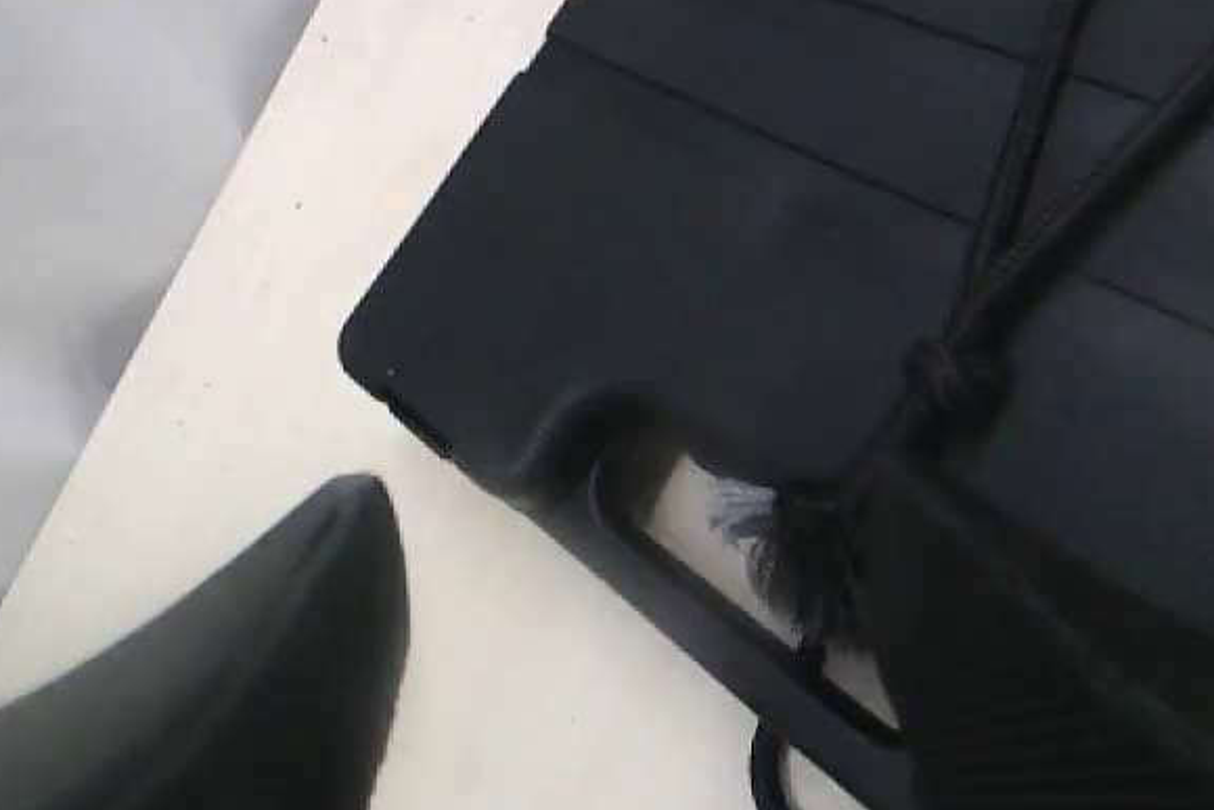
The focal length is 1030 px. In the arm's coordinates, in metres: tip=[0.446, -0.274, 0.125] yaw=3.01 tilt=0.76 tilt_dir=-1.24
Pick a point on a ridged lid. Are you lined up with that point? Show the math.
Ridged lid: pixel (790, 212)
Spot straight below the gripper: (798, 608)
Error right in the image ≈ -0.001 m
Error up in the image ≈ 0.087 m
Image right, in the arm's axes = (cos(yaw), sin(yaw)) = (cos(3.01), sin(3.01)) = (-0.991, 0.131)
Image up, in the arm's axes = (-sin(yaw), cos(yaw)) = (-0.131, -0.991)
Move = error right × image right + error up × image up = -0.001 × (-0.991, 0.131) + 0.087 × (-0.131, -0.991) = (-0.010, -0.086) m
Target = tip + move = (0.446, -0.274) + (-0.010, -0.086) = (0.436, -0.360) m
Length of the move = √((-0.010)² + (-0.086)²) = 0.087 m
Lined up (within 0.02 m)? 0.087 ≥ 0.02, so no
